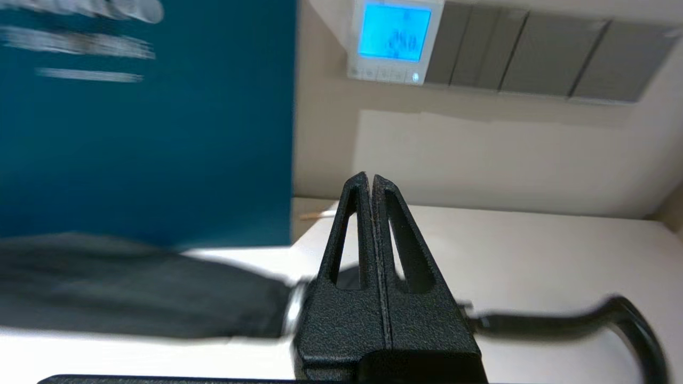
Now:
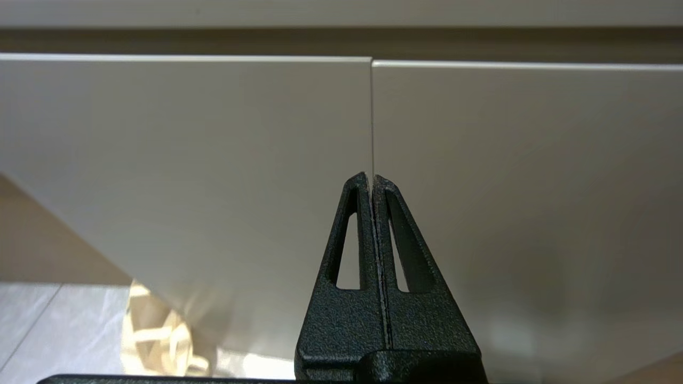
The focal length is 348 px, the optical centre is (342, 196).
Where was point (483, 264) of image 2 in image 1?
out of view
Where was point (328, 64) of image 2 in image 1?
out of view
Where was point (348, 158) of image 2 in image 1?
out of view
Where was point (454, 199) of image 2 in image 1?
out of view
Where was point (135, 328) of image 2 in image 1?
out of view
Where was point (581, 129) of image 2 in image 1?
out of view
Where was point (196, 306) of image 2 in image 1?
out of view
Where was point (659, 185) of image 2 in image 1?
out of view
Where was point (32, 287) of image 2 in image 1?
out of view
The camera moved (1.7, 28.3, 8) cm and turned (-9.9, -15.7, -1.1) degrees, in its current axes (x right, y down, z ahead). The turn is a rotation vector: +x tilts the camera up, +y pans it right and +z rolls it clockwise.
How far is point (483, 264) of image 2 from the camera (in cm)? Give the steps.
In image 1: out of view, so can't triangulate
Depth ≈ 42.1 cm
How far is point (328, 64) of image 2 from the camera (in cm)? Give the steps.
In image 1: out of view, so can't triangulate
Depth ≈ 24.7 cm
